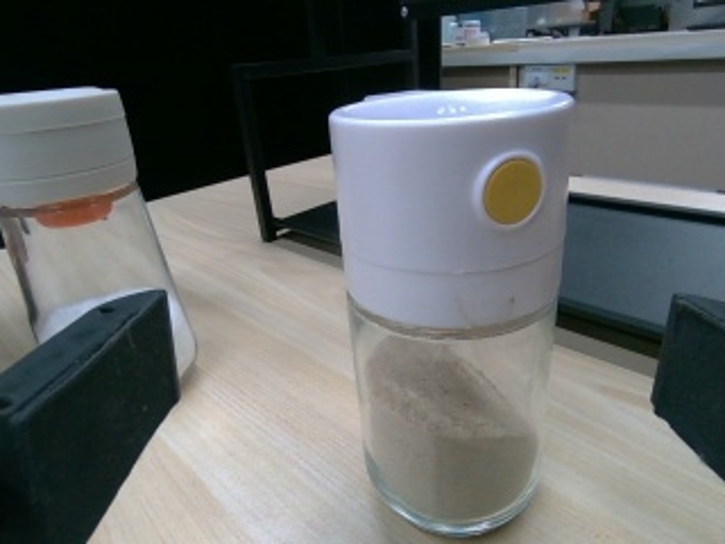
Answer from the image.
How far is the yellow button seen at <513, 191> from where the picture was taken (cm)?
That's 10.8 cm.
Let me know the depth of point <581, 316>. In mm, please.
Close to 256 mm.
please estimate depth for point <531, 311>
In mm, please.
124 mm or so.
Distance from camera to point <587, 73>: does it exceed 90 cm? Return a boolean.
True
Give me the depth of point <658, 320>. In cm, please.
25.4 cm or so.
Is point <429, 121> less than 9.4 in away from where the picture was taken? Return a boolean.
True
